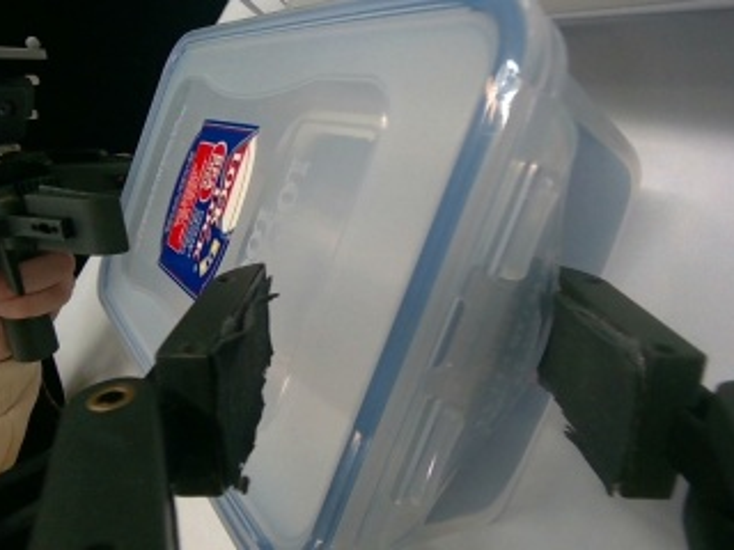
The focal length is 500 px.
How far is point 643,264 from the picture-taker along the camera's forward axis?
133 mm

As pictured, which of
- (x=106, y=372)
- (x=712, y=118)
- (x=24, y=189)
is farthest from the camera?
(x=106, y=372)

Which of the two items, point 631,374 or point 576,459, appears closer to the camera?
point 631,374

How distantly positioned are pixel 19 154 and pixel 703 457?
29.7cm

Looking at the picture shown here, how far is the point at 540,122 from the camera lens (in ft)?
0.241

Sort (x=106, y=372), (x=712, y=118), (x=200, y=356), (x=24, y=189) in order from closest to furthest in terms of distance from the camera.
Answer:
(x=200, y=356) < (x=712, y=118) < (x=24, y=189) < (x=106, y=372)

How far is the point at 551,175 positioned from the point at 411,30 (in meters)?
0.041

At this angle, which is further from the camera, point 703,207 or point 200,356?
point 703,207

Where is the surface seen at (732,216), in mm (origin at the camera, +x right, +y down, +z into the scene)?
(90, -14, 122)

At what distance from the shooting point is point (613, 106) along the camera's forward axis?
0.507 feet

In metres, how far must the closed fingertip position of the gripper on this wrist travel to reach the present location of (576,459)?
0.063

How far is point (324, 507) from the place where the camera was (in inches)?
3.80

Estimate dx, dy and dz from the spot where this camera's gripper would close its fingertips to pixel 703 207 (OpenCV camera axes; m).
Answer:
(0.078, -0.024, 0.015)

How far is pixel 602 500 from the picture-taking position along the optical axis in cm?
12.1

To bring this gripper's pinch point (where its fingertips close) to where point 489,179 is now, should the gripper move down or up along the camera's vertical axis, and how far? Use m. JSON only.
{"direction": "up", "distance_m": 0.020}

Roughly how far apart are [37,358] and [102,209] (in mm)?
141

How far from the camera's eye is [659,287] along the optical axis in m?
0.128

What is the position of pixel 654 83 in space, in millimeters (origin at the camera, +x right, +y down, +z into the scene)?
(85, -57, 148)

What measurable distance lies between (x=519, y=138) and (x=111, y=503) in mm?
68

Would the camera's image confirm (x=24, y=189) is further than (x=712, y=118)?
Yes

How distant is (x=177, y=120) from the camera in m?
0.203

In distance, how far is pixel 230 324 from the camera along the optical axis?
0.076 m

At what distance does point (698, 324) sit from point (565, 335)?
5.9cm

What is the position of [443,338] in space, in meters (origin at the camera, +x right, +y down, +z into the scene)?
(0.013, 0.011, 0.084)

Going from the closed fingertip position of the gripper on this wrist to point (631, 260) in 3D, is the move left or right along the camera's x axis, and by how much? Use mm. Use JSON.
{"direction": "right", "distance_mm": 64}

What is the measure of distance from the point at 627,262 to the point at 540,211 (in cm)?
7.4

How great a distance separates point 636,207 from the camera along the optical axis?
0.458 feet
